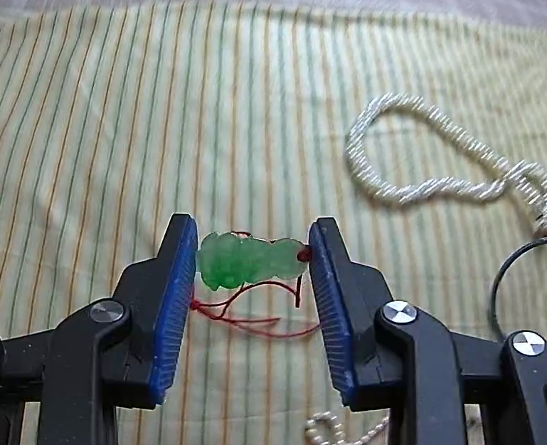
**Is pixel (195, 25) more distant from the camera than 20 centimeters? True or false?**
True.

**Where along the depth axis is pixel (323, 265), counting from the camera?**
10.0 centimeters.

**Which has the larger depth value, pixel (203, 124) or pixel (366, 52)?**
Pixel (366, 52).

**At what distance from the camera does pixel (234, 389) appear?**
18.6 centimeters.

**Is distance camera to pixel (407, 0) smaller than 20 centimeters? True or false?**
False.

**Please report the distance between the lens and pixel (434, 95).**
26.7 centimeters.

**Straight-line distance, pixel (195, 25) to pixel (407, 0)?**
17.3 centimeters.

